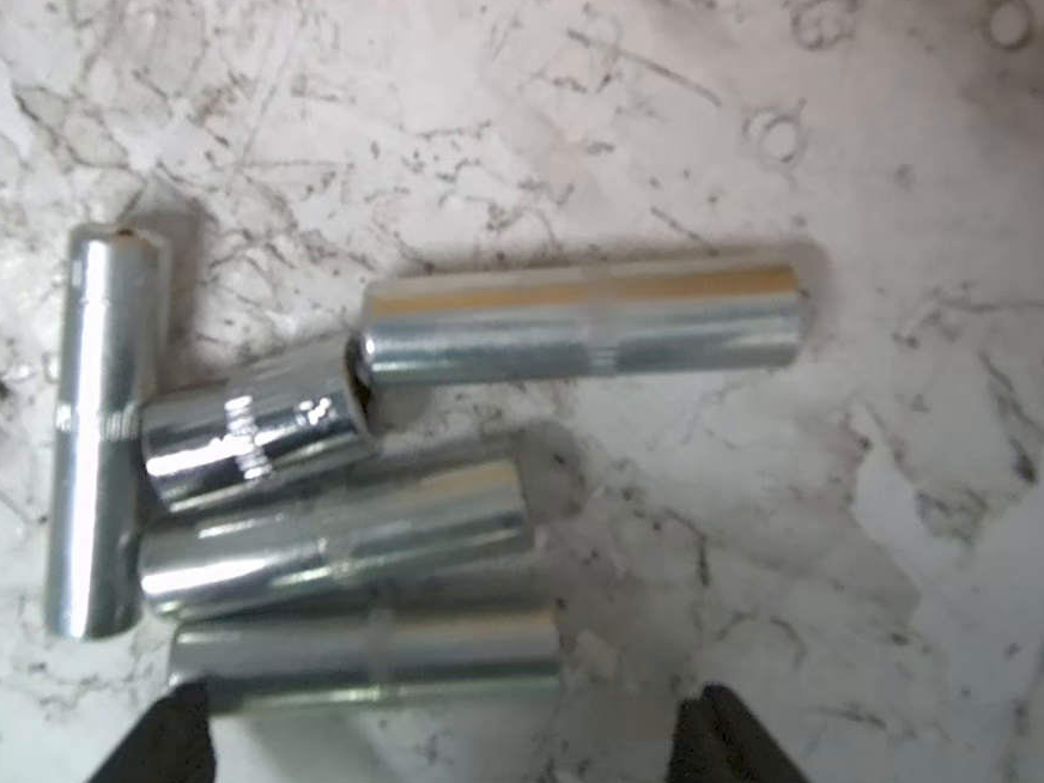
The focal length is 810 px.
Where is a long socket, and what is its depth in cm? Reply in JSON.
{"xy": [117, 260], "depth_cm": 9.3}
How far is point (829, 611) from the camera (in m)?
0.100
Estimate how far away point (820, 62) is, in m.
0.093
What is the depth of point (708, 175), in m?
0.096
